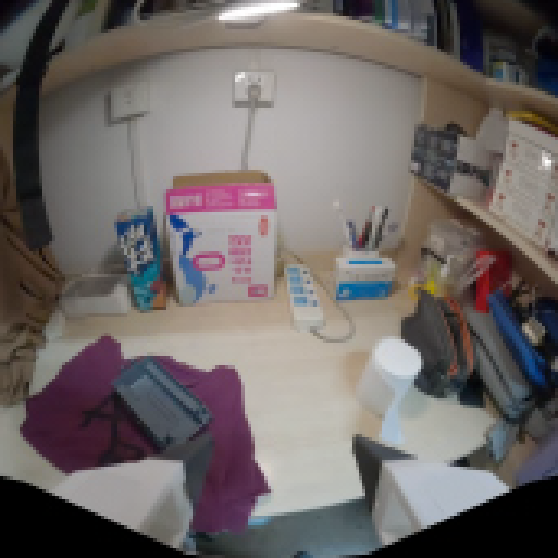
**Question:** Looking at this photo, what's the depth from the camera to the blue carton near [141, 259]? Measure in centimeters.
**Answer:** Looks like 54.5 centimeters.

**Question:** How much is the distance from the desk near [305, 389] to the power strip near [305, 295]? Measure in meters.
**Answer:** approx 0.234 meters

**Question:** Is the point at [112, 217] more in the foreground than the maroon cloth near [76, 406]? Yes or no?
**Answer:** no

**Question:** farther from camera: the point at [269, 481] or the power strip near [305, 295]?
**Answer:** The power strip near [305, 295] is the farther one.

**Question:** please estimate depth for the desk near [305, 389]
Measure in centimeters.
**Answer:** I'd estimate 46.4 centimeters.

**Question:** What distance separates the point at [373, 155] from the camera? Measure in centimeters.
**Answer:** It's roughly 66.1 centimeters from the lens.

